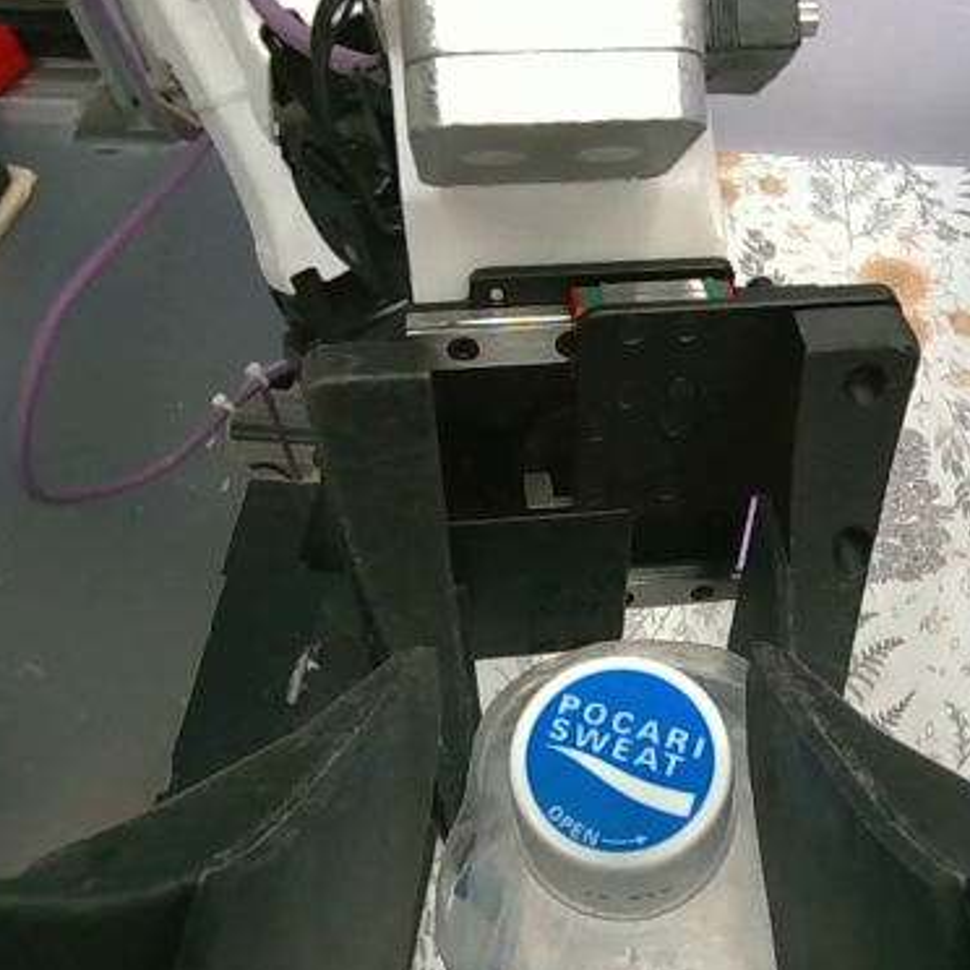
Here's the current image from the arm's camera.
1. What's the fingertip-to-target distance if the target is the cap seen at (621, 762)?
It measures 0.8 inches.
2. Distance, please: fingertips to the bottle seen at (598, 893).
My estimate: 1.2 inches.
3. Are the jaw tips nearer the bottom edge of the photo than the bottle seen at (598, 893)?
No.
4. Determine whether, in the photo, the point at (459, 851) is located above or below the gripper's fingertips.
In the photo, the point at (459, 851) is below the gripper's fingertips.
